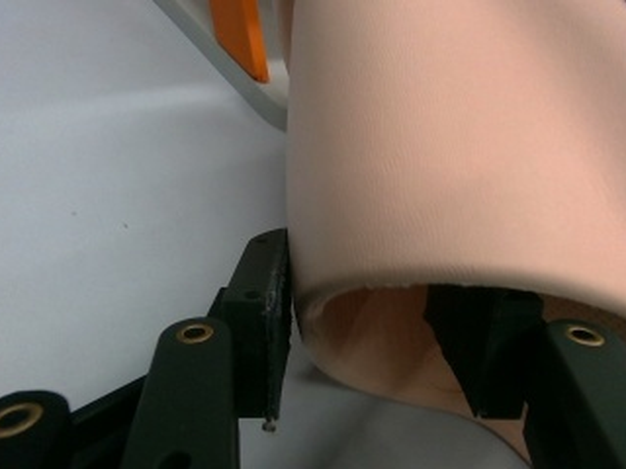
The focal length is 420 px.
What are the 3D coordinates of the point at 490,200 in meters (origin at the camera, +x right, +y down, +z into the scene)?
(0.026, -0.005, 0.062)

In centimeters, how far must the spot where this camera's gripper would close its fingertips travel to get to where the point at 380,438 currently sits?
4.9

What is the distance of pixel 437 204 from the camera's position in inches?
2.49

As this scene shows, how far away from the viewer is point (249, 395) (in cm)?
7.0

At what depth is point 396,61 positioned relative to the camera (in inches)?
2.93

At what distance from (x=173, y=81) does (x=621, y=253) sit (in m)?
0.192

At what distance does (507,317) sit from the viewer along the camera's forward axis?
0.068 metres

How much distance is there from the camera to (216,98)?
198 mm

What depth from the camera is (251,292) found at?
71 millimetres

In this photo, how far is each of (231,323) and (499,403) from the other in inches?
1.88

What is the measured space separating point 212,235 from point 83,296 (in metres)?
0.043

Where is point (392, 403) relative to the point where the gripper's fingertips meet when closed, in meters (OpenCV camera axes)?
(0.008, 0.039, 0.001)

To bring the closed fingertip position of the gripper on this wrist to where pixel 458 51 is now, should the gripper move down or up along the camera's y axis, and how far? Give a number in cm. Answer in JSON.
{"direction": "up", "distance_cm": 3.9}

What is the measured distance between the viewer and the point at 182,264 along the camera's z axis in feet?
0.440

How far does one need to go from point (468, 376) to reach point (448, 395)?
1.53 inches

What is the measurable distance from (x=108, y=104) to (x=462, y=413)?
173 millimetres

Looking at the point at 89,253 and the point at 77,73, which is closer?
the point at 89,253

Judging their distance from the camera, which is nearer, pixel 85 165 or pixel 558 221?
pixel 558 221

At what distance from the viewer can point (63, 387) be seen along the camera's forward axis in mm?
103

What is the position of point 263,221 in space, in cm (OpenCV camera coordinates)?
(-1.8, -0.5, 15.4)

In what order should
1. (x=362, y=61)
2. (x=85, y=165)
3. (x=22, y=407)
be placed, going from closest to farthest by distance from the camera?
(x=22, y=407) < (x=362, y=61) < (x=85, y=165)

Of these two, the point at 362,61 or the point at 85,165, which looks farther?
the point at 85,165

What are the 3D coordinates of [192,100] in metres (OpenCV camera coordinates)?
(-0.054, -0.061, 0.193)

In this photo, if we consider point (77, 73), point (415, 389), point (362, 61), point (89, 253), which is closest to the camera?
point (362, 61)

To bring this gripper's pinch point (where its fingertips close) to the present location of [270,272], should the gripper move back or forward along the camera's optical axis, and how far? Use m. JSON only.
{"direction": "back", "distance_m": 0.035}

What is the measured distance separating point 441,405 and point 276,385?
5.8cm

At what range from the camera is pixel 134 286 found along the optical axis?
125mm
